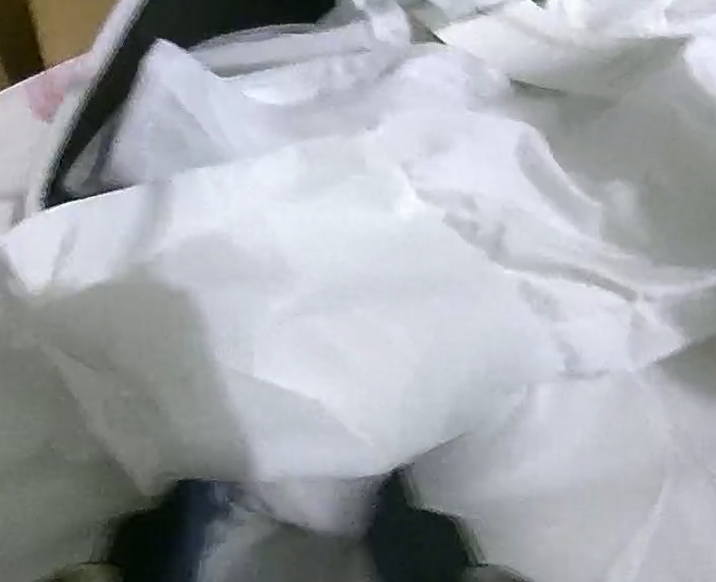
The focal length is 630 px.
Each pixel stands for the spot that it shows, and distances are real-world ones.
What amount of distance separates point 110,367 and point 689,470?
0.382 feet

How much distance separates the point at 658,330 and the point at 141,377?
112 millimetres

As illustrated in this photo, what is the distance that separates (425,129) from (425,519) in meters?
0.084

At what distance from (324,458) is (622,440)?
2.49 inches

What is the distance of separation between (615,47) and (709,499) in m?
0.151

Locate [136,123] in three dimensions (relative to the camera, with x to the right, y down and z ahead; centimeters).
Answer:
(-5.0, -3.9, 13.4)

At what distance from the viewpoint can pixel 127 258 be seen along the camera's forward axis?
10.1 cm

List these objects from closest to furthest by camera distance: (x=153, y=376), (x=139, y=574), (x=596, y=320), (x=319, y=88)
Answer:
(x=139, y=574)
(x=153, y=376)
(x=596, y=320)
(x=319, y=88)

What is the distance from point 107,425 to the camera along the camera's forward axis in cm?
10.6

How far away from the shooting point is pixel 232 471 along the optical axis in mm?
101

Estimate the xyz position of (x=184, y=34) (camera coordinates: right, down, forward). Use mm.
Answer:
(-44, -67, 150)

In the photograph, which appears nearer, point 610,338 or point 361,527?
point 361,527

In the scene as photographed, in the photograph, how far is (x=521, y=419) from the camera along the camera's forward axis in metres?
0.123

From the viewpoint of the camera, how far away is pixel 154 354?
3.97 inches

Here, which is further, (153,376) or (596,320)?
(596,320)

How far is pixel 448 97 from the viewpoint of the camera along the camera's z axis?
162mm

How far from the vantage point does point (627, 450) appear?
4.67 inches

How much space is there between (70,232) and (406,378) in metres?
0.065

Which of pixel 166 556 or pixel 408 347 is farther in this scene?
pixel 408 347

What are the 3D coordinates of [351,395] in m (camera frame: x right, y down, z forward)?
(-0.001, 0.018, 0.106)

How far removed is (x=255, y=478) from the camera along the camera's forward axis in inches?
3.98

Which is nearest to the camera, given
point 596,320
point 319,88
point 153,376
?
point 153,376

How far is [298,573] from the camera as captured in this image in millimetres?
106
